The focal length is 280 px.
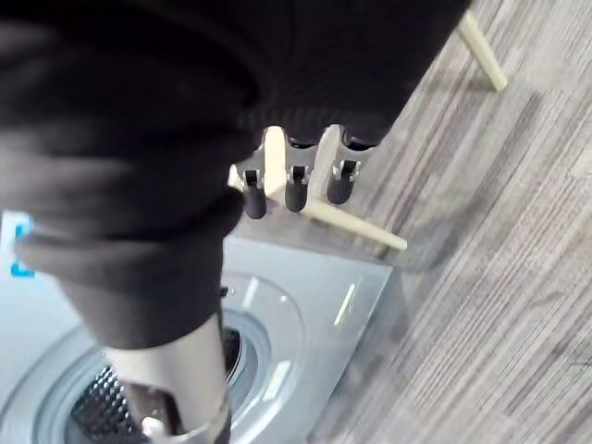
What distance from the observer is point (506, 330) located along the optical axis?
47.3 centimetres

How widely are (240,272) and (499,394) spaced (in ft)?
1.59

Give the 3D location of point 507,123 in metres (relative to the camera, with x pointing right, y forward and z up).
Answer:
(0.404, 0.513, 0.201)

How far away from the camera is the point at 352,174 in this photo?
0.481 ft

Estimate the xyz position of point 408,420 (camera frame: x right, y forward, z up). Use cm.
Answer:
(24.7, 57.4, -39.0)

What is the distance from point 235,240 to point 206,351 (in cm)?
30.5

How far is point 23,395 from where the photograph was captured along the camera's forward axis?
0.949 feet

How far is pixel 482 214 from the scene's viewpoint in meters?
0.52

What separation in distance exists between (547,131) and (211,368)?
0.64 meters

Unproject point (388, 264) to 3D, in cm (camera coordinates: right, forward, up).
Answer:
(22.5, 62.6, -7.2)

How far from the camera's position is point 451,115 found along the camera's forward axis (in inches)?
23.30

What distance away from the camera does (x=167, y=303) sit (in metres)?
0.06

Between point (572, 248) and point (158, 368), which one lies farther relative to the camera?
point (572, 248)

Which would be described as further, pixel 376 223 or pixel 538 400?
pixel 376 223

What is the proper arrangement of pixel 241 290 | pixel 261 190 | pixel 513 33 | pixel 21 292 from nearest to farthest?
1. pixel 261 190
2. pixel 21 292
3. pixel 241 290
4. pixel 513 33

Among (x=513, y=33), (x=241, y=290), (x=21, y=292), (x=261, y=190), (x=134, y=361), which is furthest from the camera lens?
(x=513, y=33)

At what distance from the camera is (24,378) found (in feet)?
0.93

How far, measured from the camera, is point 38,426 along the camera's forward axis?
1.033 ft

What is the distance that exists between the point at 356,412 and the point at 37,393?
0.63 meters

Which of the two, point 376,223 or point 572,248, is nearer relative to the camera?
point 572,248

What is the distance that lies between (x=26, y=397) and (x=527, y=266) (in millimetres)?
713

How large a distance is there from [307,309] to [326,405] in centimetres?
39.1

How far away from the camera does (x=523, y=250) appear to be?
1.547 ft
